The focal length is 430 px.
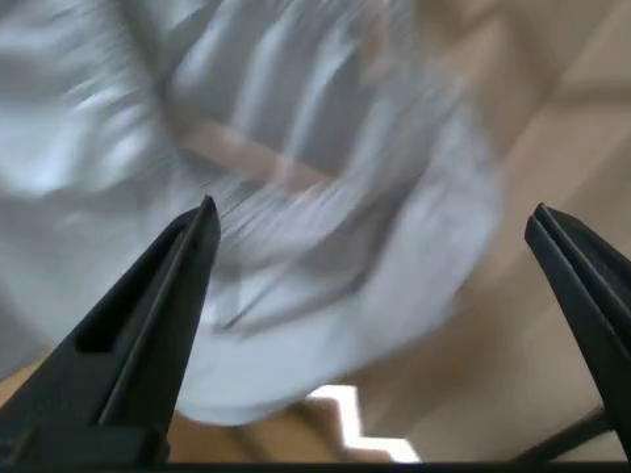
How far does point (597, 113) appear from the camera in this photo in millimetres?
507

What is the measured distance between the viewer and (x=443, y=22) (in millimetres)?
561

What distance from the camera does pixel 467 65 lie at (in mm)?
584

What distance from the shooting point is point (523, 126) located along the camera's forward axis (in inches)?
22.16

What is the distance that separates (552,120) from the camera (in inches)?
21.09

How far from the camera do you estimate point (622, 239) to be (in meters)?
0.551

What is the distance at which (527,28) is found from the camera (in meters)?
0.508
